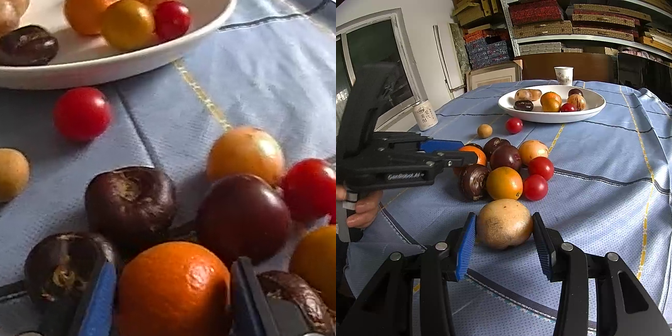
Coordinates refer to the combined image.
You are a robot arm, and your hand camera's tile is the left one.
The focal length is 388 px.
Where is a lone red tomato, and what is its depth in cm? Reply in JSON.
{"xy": [81, 112], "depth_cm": 20.4}
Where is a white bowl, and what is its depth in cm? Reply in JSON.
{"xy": [211, 26], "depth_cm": 24.3}
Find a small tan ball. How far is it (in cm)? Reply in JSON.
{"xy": [1, 175], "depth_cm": 17.8}
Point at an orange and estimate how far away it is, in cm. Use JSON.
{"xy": [175, 305], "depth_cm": 11.3}
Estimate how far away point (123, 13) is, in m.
0.25
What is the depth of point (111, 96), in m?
0.25
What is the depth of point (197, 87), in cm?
25.8
